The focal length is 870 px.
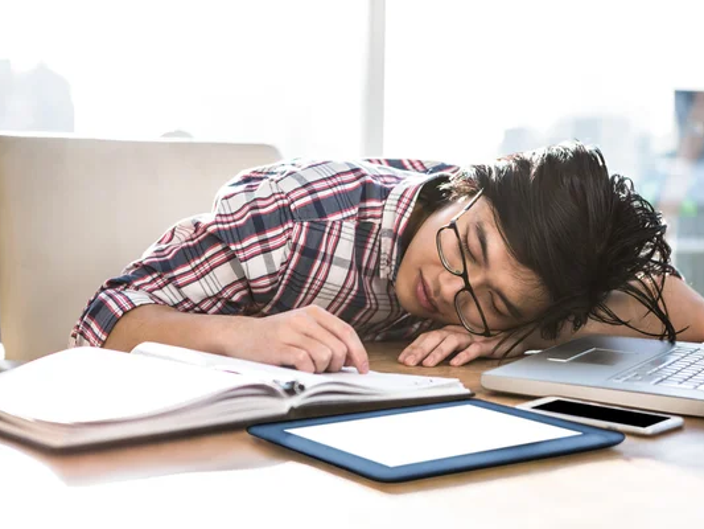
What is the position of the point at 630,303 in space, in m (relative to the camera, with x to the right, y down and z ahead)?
(0.42, 0.06, 1.30)

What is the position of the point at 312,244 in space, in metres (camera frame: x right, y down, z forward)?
(-0.06, -0.03, 1.27)

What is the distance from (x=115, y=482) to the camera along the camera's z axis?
545 millimetres

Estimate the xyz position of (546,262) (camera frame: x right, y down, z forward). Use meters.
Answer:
(0.26, 0.00, 1.14)

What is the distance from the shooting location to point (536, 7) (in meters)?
2.84

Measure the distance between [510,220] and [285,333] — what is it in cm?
40

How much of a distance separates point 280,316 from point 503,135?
6.66 ft

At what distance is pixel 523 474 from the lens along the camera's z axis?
0.57 metres

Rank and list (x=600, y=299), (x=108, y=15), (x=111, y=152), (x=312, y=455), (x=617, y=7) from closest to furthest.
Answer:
(x=312, y=455)
(x=600, y=299)
(x=111, y=152)
(x=108, y=15)
(x=617, y=7)

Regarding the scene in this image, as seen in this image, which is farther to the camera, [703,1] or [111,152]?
[703,1]

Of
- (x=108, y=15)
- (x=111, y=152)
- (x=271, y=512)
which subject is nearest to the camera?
(x=271, y=512)

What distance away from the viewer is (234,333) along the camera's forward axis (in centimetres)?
99

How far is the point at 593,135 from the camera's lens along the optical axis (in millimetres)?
3099

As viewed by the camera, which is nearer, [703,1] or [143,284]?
[143,284]

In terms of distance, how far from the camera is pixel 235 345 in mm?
978

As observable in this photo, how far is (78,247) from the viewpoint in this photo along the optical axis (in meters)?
1.57

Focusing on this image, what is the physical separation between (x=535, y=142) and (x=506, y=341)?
6.18 ft

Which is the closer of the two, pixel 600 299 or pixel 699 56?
pixel 600 299

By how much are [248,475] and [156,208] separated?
3.73 feet

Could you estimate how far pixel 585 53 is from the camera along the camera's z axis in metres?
2.98

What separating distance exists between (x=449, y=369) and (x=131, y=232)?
79 cm

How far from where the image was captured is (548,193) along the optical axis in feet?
3.86

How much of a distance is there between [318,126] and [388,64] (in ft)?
1.00
